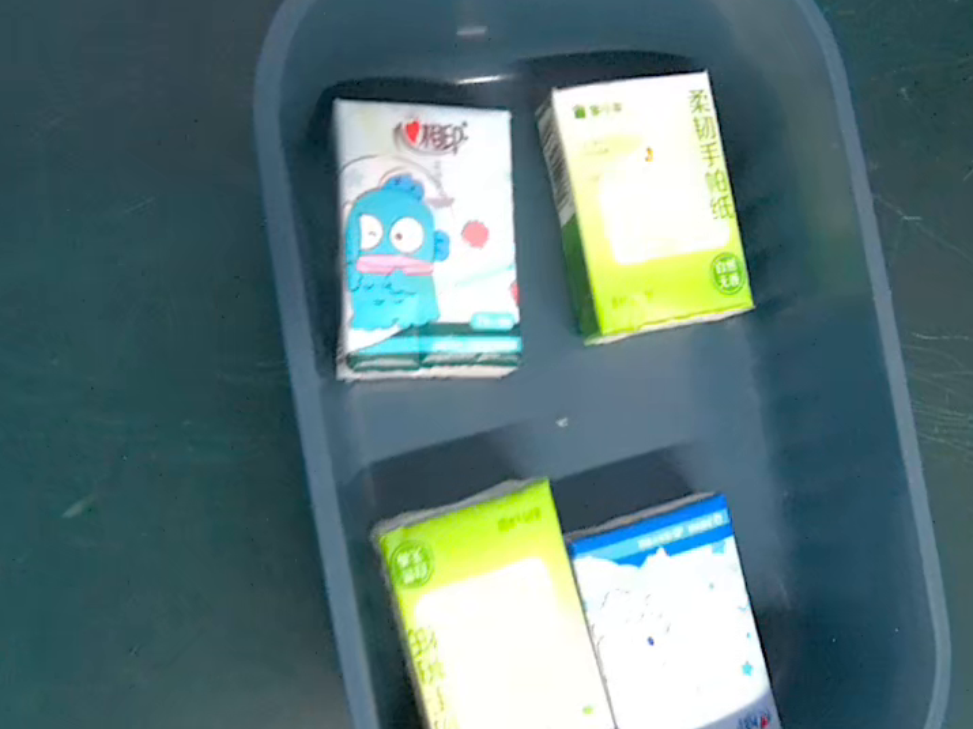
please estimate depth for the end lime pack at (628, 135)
28.2 centimeters
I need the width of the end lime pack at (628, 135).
5.5 centimeters
